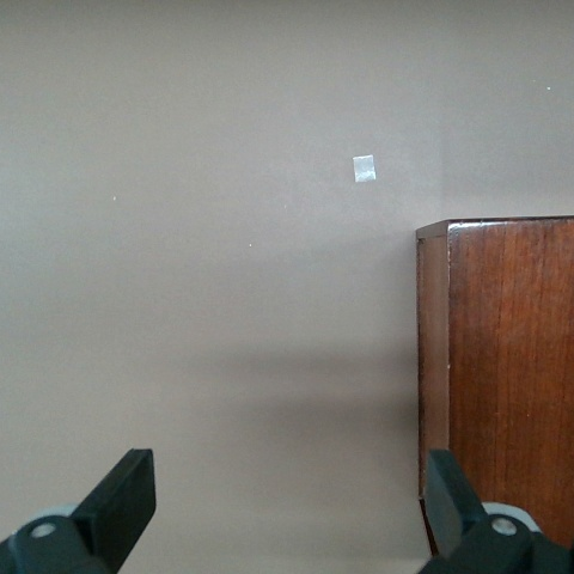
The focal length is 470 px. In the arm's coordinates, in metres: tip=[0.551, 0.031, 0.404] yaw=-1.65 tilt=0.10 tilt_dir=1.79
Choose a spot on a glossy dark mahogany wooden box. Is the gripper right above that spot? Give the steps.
Glossy dark mahogany wooden box: at (559, 322)
Spot straight below the gripper: (342, 303)
Error right in the picture ≈ 0.173 m
Error up in the picture ≈ 0.015 m (as if seen from straight overhead; perspective puts the point's pixel below the landing spot)
Picture right, in the arm's axes = (cos(yaw), sin(yaw)) = (cos(-1.65), sin(-1.65)) = (-0.079, -0.997)
Picture up, in the arm's axes = (-sin(yaw), cos(yaw)) = (0.997, -0.079)
Move = error right * picture right + error up * picture up = 0.173 * (-0.079, -0.997) + 0.015 * (0.997, -0.079) = (0.001, -0.174) m
Goal = tip + move = (0.551, 0.031) + (0.001, -0.174) = (0.552, -0.143) m
Distance to move = sqrt(0.001^2 + (-0.174)^2) = 0.174 m
Lined up (within 0.02 m)? 0.174 >= 0.02, so no
